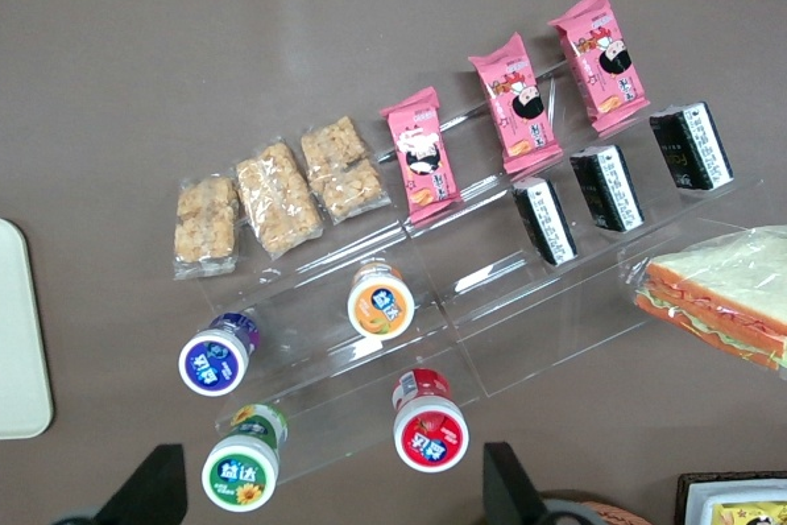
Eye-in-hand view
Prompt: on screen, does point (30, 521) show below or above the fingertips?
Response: below

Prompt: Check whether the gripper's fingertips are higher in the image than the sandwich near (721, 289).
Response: no

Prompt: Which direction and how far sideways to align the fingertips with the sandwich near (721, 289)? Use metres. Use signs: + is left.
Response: -0.27

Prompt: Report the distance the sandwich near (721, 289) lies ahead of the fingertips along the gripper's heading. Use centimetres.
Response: 22

